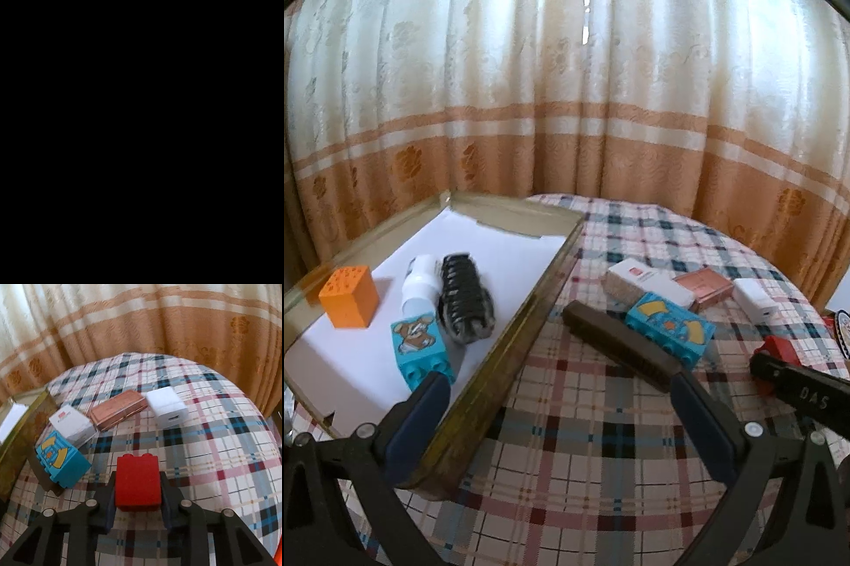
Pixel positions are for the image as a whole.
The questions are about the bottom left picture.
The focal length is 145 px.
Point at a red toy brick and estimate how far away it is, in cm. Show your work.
Pixel: (138, 483)
Endpoints: (115, 482), (160, 481)
Apparent size = sqrt((160 - 115)^2 + (482 - 481)^2) = 45 px
Real size: about 3.2 cm
Depth = focal length * real size / apparent size = 145 * 3.2 / 45 = 10.3 cm
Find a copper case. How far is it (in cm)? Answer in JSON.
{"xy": [119, 410], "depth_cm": 17.8}
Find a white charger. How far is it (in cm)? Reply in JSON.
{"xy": [167, 408], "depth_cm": 15.7}
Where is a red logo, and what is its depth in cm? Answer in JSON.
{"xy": [61, 414], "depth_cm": 19.0}
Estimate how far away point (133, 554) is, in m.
0.088
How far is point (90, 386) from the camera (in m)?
0.279
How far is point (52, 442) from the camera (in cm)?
14.9
